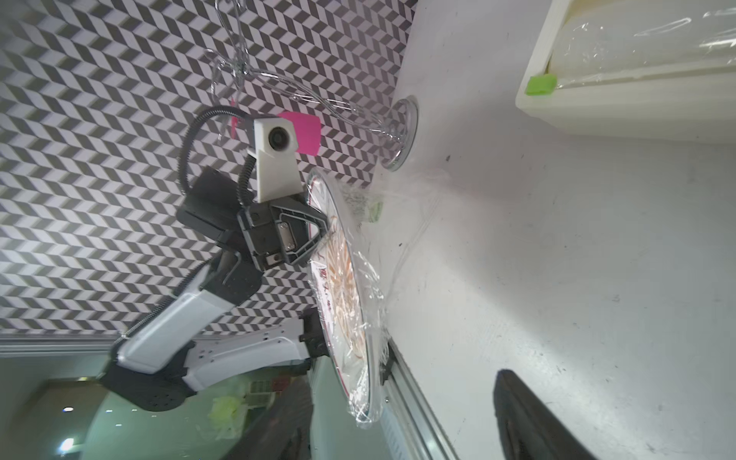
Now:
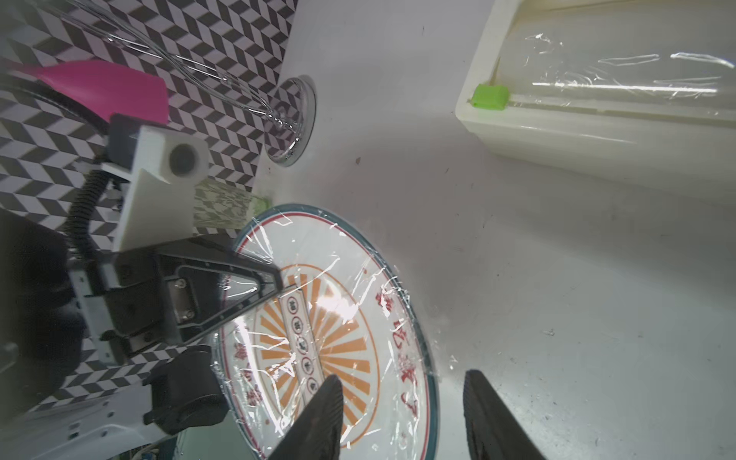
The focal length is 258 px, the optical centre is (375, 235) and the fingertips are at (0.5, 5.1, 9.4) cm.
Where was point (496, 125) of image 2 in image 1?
[549, 107]
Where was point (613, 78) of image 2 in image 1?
[649, 47]
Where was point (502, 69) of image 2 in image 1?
[554, 60]
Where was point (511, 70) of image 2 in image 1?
[559, 59]
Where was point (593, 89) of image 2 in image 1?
[630, 61]
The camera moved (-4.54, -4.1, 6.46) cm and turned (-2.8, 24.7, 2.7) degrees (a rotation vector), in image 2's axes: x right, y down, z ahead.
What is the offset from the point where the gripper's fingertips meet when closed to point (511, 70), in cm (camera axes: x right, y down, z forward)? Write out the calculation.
Match in image 1: (559, 59)
Lens distortion: small
With the camera's turn undone = (559, 59) rotated by (2.8, -24.7, -2.7) degrees = (420, 67)
Shift in x = 420 - 511 = -91 px
Pixels from centre = 420 - 375 = 45 px
Depth = (focal length * move right - pixels from centre * move ahead) / shift = (258 * (-4.54) - 45 * 6.46) / (-91) = (-1171.32 - 290.7) / (-91) = -1462.02 / (-91) = 16.1 cm
Right of the camera: about 8.5 cm
Down from the camera: about -9.6 cm
From the fingertips = (right, down, depth) - fingertips = (8.5, -9.6, 16.1) - (0.5, 5.1, 9.4) = (8.0, -14.7, 6.7) cm
Would the fingertips close on that exact spot? no
